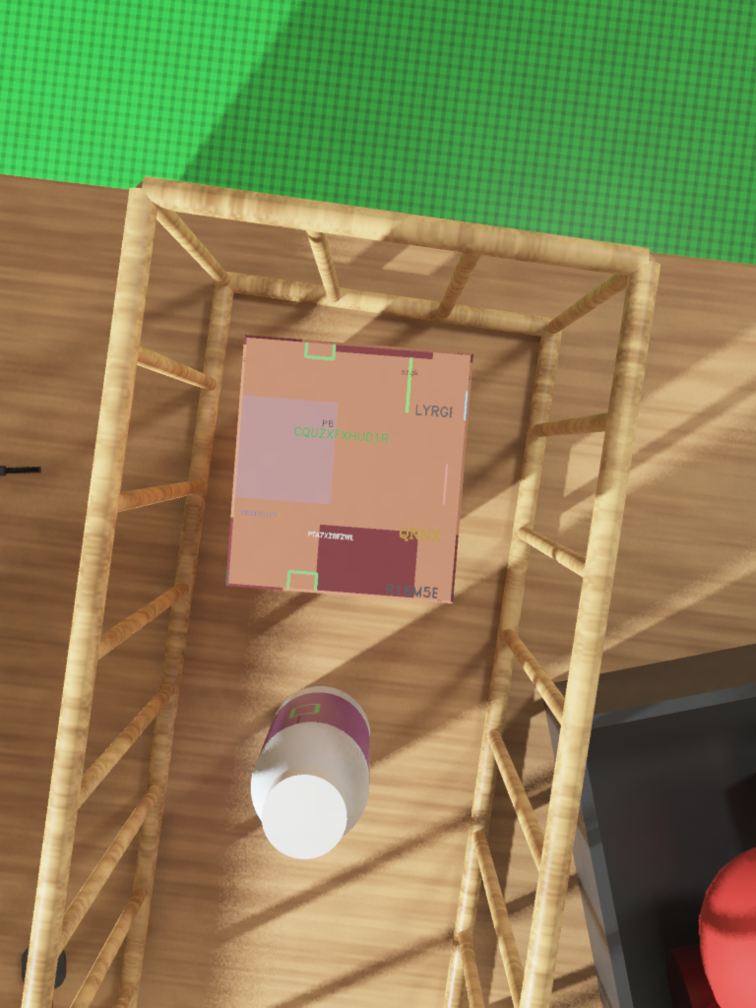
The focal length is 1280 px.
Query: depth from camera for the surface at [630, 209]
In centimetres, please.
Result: 140.1 cm
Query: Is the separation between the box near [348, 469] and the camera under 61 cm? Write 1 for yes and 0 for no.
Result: 1
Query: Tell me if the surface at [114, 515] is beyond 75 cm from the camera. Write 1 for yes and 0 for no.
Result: 0
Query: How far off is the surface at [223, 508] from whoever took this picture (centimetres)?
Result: 57.4 cm
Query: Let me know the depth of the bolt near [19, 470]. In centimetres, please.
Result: 57.0 cm
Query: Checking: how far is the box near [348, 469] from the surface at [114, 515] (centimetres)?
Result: 7.3 cm
